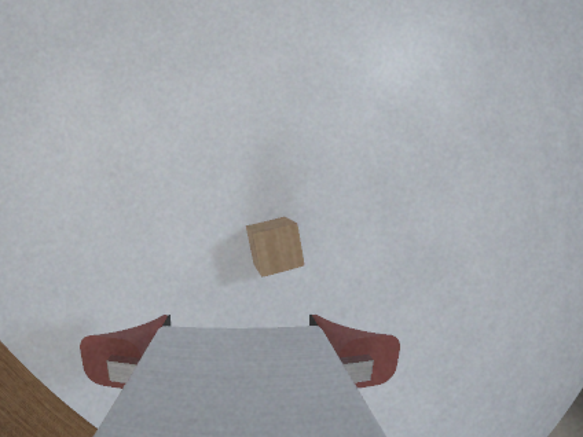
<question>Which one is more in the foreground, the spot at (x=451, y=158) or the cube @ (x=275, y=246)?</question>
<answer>cube @ (x=275, y=246)</answer>
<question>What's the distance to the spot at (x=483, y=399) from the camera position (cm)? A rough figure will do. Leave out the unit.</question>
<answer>37</answer>
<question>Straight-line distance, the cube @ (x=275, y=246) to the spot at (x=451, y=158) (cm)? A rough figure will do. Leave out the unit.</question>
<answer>19</answer>
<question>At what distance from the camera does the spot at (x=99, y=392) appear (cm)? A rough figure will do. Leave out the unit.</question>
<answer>22</answer>
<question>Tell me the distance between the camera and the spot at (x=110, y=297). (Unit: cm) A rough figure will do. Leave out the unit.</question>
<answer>21</answer>
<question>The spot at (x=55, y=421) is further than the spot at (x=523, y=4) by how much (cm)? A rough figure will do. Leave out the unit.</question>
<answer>65</answer>
